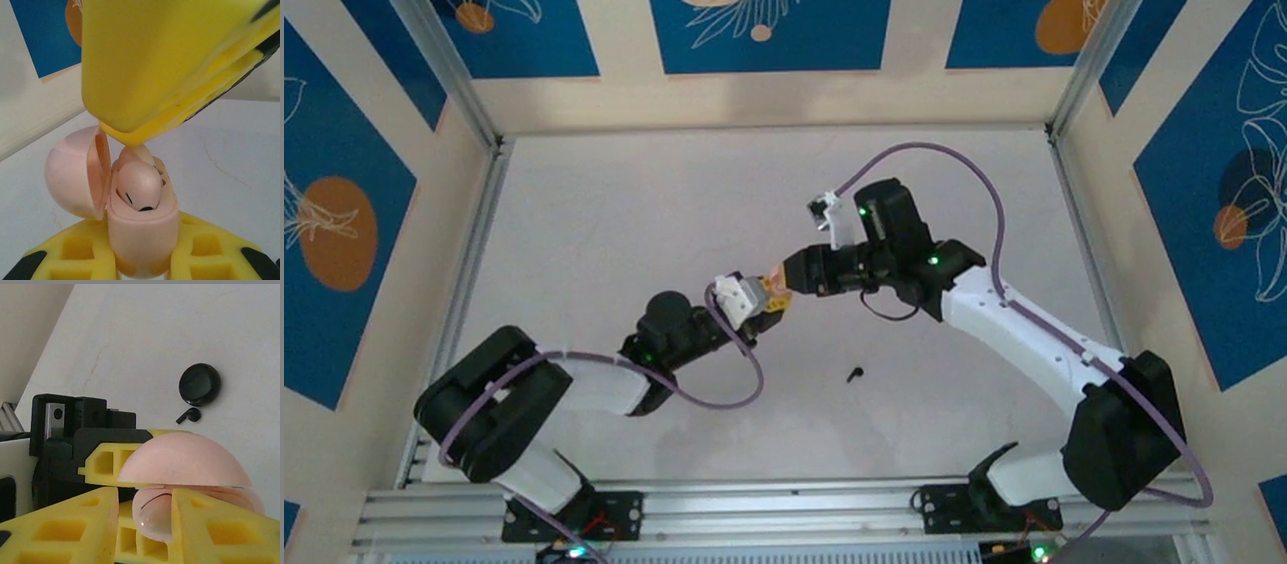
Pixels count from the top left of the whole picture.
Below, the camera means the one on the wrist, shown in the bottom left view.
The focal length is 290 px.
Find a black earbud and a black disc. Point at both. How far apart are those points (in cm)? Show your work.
Black earbud: pixel (189, 415), depth ≈ 32.7 cm
Black disc: pixel (198, 382), depth ≈ 31.8 cm
Offset across the image ≈ 3.8 cm
Depth offset = 32.7 − 31.8 = 0.9 cm
Total distance = √(offset across the image² + depth offset²) = √(3.8² + 0.9²) = 3.9 cm
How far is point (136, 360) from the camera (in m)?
0.42
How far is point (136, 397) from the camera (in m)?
0.40
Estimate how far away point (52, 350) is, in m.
0.60
